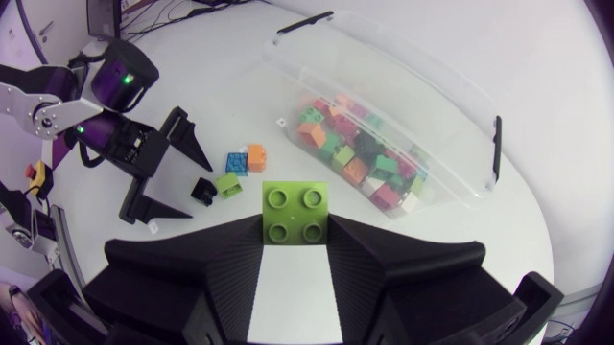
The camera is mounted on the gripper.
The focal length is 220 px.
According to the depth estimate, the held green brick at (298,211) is 10 cm from the camera.
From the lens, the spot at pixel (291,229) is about 9 cm away.
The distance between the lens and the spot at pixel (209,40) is 52 cm.
